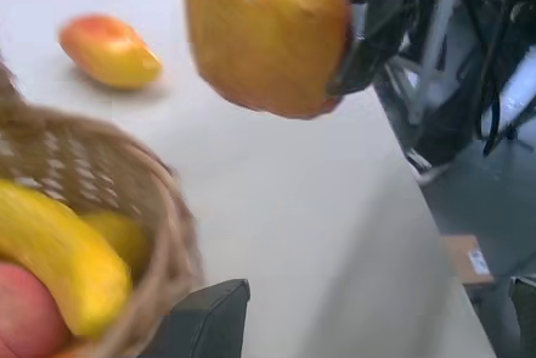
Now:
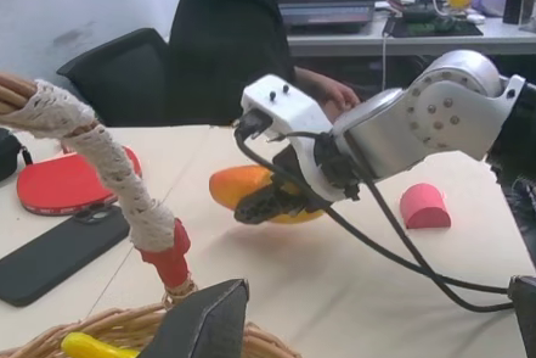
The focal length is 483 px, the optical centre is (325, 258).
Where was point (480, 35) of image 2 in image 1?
out of view
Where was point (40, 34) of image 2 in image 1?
out of view
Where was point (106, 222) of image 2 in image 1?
out of view
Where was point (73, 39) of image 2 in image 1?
out of view
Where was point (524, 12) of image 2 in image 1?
out of view
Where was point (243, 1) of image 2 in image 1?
out of view
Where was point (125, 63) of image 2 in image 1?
out of view
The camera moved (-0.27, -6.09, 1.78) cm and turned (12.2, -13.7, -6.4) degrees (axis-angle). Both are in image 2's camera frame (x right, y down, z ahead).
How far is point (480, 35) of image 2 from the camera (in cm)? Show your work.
Same point in image 1: out of view, so can't triangulate
Depth ≈ 120.7 cm
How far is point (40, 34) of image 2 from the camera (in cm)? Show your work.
Same point in image 1: out of view, so can't triangulate
Depth ≈ 85.0 cm
